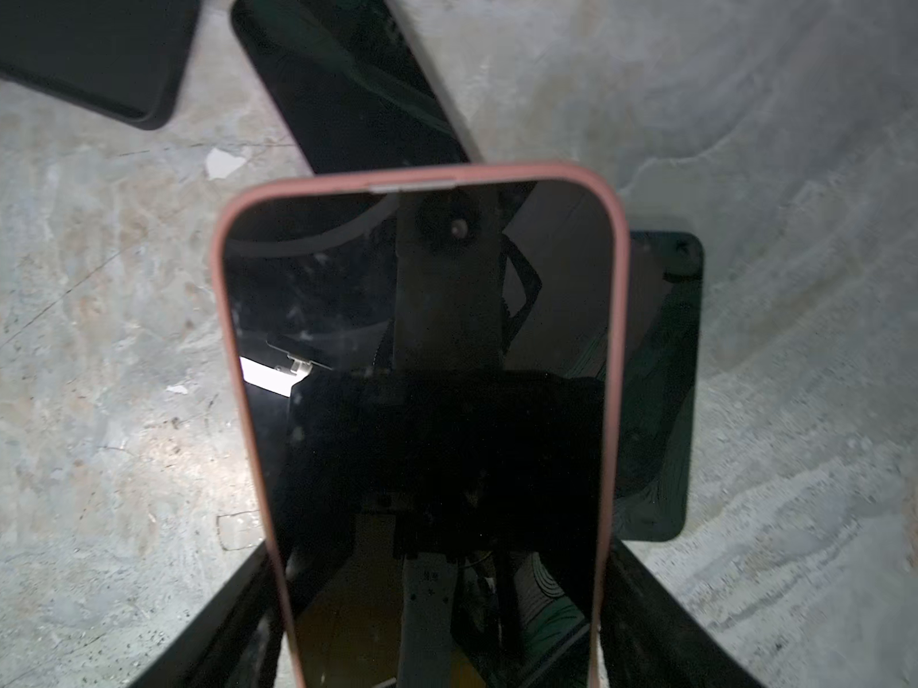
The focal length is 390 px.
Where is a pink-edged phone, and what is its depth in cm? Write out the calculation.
Pixel: (379, 402)
Endpoints: (242, 429), (618, 423)
Span in the image = √((618 − 242)² + (429 − 423)²) = 376 px
True span ≈ 7.3 cm
Depth = focal length × true span ÷ span in the image = 390 × 7.3 ÷ 376 = 7.6 cm
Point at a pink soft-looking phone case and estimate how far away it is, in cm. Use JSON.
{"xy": [459, 175], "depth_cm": 6.9}
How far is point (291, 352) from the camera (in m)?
0.074
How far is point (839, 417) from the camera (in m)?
0.202
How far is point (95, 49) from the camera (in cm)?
19.3
